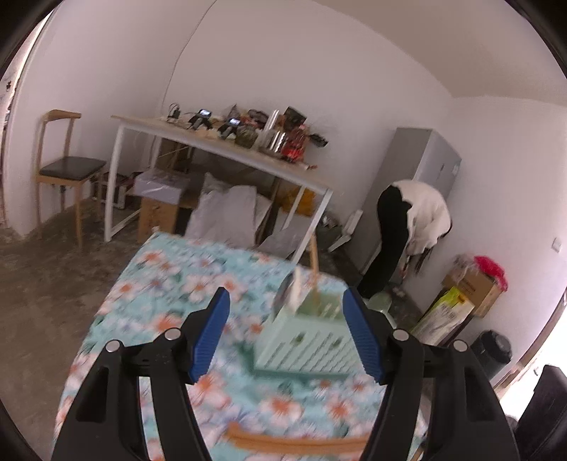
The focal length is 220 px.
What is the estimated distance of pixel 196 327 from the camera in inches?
3.07

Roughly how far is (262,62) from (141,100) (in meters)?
1.186

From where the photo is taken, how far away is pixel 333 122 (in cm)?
189.8

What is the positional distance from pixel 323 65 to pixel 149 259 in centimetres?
228.0

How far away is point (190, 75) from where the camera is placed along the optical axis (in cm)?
155.3

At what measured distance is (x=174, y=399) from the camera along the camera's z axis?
4.3 cm

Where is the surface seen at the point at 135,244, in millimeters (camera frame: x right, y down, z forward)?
(-869, 35, 1073)

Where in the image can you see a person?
[415, 231]

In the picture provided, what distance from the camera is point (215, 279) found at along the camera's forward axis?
1.298 ft

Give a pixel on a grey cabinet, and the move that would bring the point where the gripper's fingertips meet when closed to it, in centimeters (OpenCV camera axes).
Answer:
[422,167], offset (122.6, -66.8, 144.0)

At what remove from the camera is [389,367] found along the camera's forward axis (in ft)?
0.199

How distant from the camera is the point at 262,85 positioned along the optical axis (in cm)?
169.1

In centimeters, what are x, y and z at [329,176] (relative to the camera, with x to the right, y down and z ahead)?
(46.7, -62.7, 211.2)

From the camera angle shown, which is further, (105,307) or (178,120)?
(178,120)

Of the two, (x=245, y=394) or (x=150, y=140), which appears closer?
(x=245, y=394)

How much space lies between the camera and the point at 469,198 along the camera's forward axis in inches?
59.83

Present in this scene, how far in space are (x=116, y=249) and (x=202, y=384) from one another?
1119 mm

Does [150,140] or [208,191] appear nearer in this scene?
[208,191]

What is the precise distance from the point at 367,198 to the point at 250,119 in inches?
55.96
